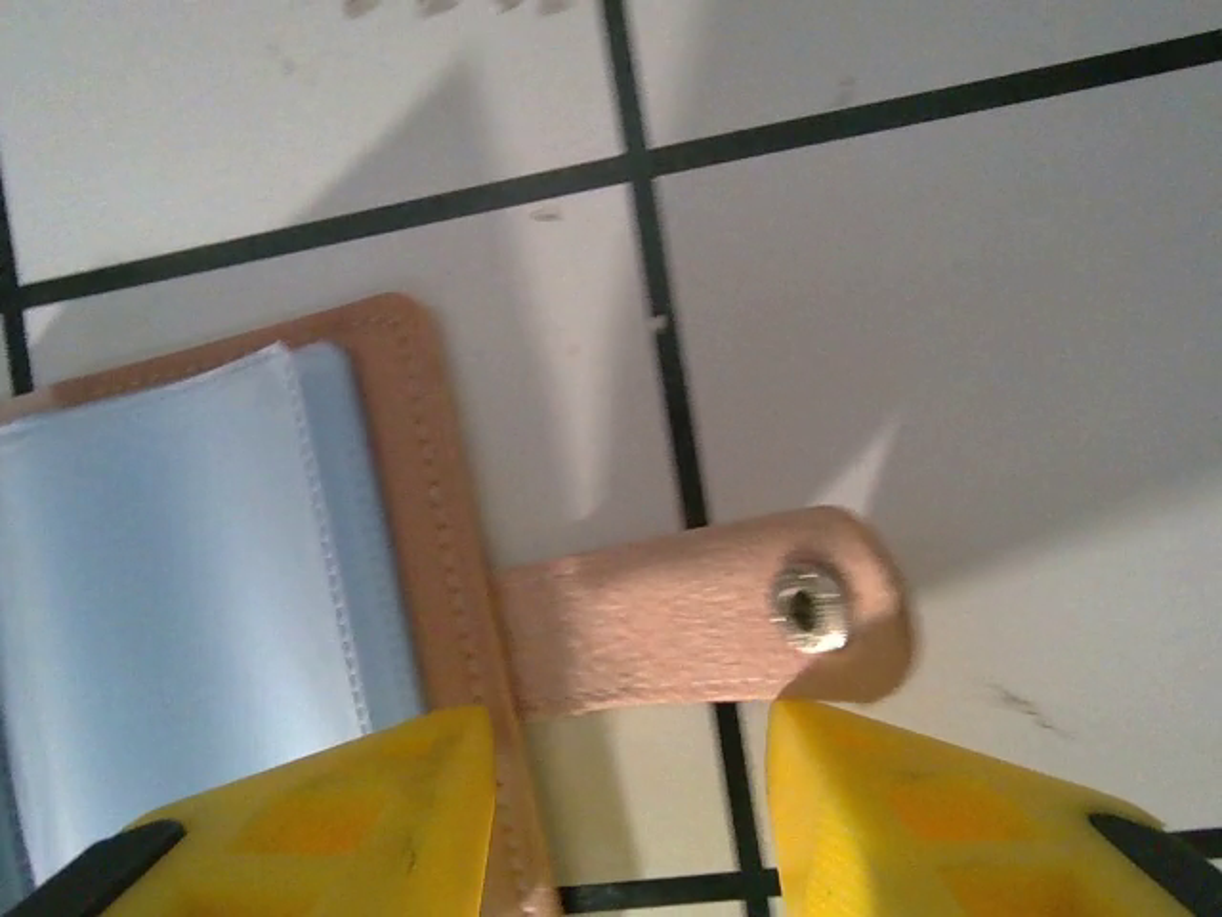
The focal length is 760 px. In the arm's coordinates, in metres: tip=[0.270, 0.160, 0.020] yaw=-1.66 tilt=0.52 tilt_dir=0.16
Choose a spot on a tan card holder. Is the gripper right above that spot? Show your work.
Tan card holder: pixel (697, 616)
Going straight down, the gripper lands at: (637, 720)
Error right in the image ≈ 0.009 m
Error up in the image ≈ 0.014 m
Image right, in the arm's axes = (cos(yaw), sin(yaw)) = (cos(-1.66), sin(-1.66)) = (-0.089, -0.996)
Image up, in the arm's axes = (-sin(yaw), cos(yaw)) = (0.996, -0.089)
Move = error right × image right + error up × image up = 0.009 × (-0.089, -0.996) + 0.014 × (0.996, -0.089) = (0.013, -0.010) m
Goal = tip + move = (0.270, 0.160) + (0.013, -0.010) = (0.283, 0.150) m
Length of the move = √(0.013² + (-0.010)²) = 0.016 m
Lined up (within 0.02 m)? 0.016 < 0.02, so yes
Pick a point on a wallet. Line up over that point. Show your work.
Wallet: pixel (249, 583)
Going straight down, the gripper lands at: (637, 720)
Error right in the image ≈ -0.057 m
Error up in the image ≈ 0.019 m
Image right, in the arm's axes = (cos(yaw), sin(yaw)) = (cos(-1.66), sin(-1.66)) = (-0.089, -0.996)
Image up, in the arm's axes = (-sin(yaw), cos(yaw)) = (0.996, -0.089)
Move = error right × image right + error up × image up = -0.057 × (-0.089, -0.996) + 0.019 × (0.996, -0.089) = (0.024, 0.055) m
Goal = tip + move = (0.270, 0.160) + (0.024, 0.055) = (0.294, 0.215) m
Length of the move = √(0.024² + 0.055²) = 0.060 m
Lined up already (within 0.02 m)? 0.060 ≥ 0.02, so no
